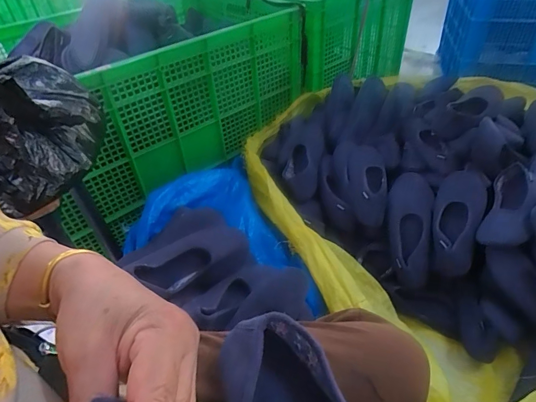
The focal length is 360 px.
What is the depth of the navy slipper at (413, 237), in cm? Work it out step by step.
Opposite edges: (413, 172), (404, 286)
Real size parallel to the image plane: about 27.8 cm
Size in pixels = sqrt((413 - 404)^2 + (286 - 172)^2) = 114 px
Distance = focal length * real size / size in pixels = 360 * 27.8 / 114 = 87.8 cm
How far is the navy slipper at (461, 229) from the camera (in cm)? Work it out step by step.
Opposite edges: (470, 170), (443, 276)
Real size parallel to the image plane: about 25.6 cm
Size in pixels = sqrt((470 - 443)^2 + (276 - 170)^2) = 109 px
Distance = focal length * real size / size in pixels = 360 * 25.6 / 109 = 84.6 cm
